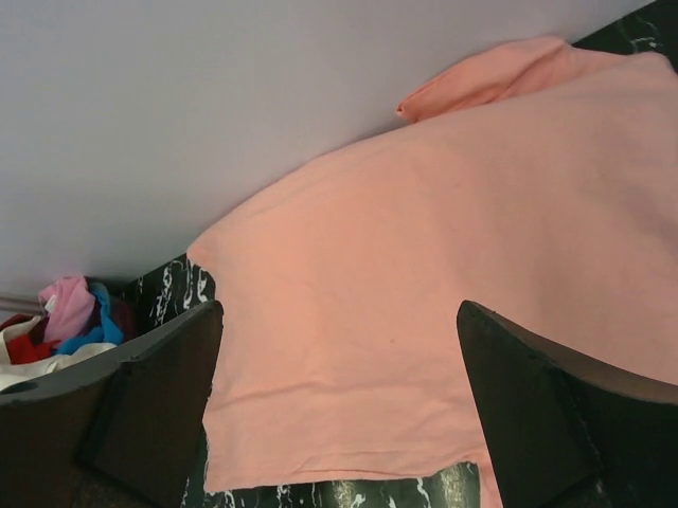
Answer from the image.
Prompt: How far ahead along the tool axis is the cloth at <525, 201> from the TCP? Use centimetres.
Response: 23.2 cm

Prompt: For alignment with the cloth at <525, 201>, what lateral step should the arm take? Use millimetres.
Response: right 188 mm

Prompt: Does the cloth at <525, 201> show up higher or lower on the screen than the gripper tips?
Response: higher

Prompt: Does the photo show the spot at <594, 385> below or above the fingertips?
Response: below

